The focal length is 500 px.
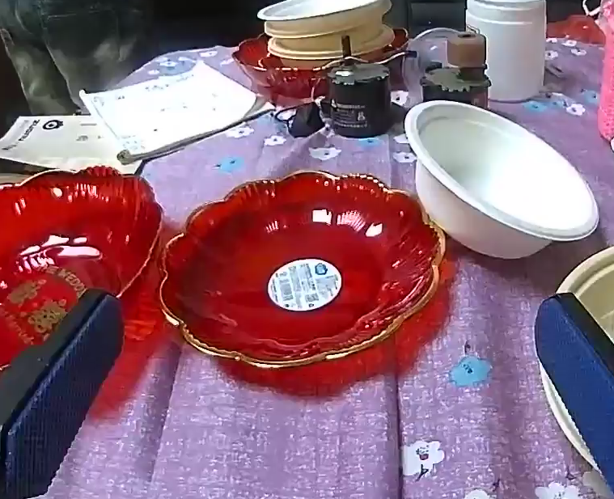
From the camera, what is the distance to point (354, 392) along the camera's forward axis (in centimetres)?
22.7

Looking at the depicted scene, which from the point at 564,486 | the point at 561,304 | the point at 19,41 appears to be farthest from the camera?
the point at 19,41

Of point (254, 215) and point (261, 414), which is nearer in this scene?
point (261, 414)

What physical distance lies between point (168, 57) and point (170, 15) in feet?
2.904

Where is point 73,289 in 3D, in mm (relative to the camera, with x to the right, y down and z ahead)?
(-155, 31, 307)

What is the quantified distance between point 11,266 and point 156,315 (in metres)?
0.140

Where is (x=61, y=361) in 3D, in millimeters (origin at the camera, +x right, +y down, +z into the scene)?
(-46, 23, 85)

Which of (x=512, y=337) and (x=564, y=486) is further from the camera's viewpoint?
(x=512, y=337)

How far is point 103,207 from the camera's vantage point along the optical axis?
1.042 feet

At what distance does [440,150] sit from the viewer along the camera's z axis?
319 millimetres

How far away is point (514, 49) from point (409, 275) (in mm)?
282

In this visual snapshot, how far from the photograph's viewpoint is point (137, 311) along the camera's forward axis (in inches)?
11.07

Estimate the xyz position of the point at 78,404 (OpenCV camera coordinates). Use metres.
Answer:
(-0.046, 0.033, 0.090)

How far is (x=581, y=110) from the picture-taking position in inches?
16.21

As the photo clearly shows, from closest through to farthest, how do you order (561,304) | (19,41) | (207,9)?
(561,304), (19,41), (207,9)

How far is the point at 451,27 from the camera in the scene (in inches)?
49.01

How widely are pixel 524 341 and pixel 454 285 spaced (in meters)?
0.055

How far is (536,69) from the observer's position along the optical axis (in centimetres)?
42.9

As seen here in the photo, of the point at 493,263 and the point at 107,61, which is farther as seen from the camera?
the point at 107,61

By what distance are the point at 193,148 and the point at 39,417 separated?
0.400m

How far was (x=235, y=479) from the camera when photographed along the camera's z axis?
0.651ft

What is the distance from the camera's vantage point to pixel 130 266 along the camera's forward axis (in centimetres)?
28.9

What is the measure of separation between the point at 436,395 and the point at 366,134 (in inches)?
10.41
